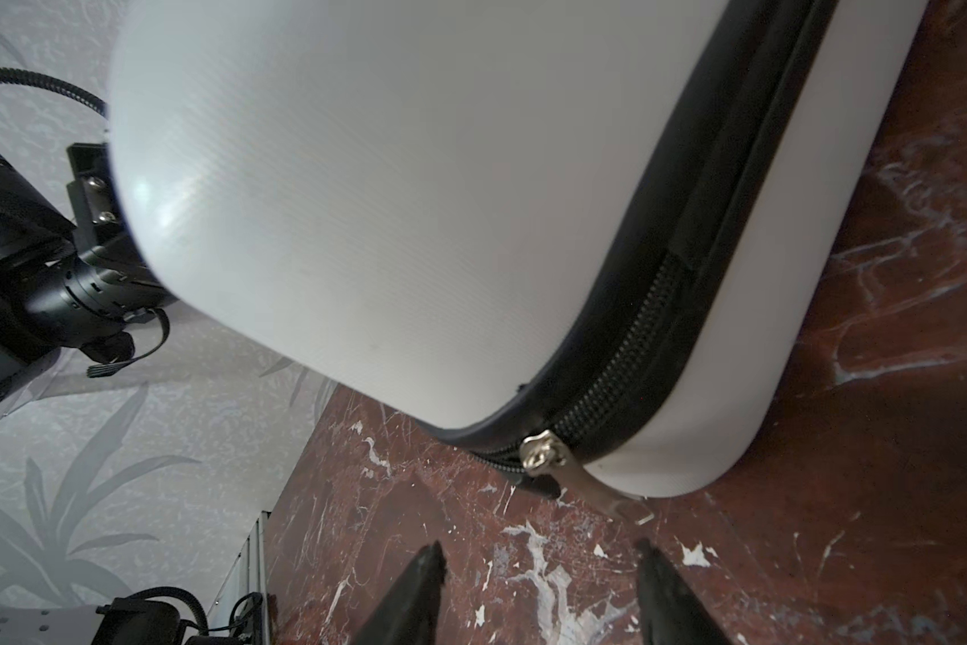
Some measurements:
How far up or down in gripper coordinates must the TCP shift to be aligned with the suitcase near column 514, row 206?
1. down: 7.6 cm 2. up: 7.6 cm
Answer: 2
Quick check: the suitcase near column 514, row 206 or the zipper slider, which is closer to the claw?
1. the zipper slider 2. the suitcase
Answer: 1
